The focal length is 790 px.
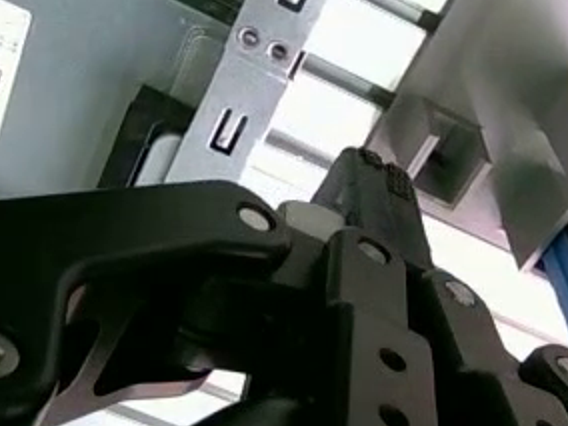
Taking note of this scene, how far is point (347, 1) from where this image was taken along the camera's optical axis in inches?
13.40

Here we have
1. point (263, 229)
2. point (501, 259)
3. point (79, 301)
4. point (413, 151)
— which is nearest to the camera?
point (79, 301)

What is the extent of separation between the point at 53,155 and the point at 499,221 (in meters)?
0.242

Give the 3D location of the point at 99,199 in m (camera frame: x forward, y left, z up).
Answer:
(0.104, 0.024, 0.002)

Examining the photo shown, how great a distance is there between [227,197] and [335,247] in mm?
18

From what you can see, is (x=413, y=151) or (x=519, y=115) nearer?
(x=413, y=151)

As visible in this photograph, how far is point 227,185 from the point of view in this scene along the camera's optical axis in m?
0.122

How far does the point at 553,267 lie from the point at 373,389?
27.0 centimetres

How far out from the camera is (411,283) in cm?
12.9

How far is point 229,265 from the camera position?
0.357 ft

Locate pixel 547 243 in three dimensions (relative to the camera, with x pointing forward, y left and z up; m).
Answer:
(0.341, -0.115, -0.013)

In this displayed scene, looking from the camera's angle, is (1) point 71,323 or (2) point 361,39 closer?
(1) point 71,323

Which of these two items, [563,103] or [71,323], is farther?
[563,103]

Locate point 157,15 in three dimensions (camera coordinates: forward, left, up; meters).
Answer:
(0.187, 0.029, 0.046)

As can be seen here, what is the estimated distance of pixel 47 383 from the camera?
0.244 feet

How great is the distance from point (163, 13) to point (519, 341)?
30.8 centimetres

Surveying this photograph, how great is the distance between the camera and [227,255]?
0.353 feet

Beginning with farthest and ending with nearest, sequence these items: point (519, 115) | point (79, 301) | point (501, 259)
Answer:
point (501, 259) > point (519, 115) > point (79, 301)

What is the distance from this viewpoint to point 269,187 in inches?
15.28

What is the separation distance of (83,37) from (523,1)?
20.8cm

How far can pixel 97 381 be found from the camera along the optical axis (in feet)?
0.342

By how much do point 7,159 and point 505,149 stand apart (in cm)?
23.4

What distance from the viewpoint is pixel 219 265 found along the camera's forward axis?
10.8 cm
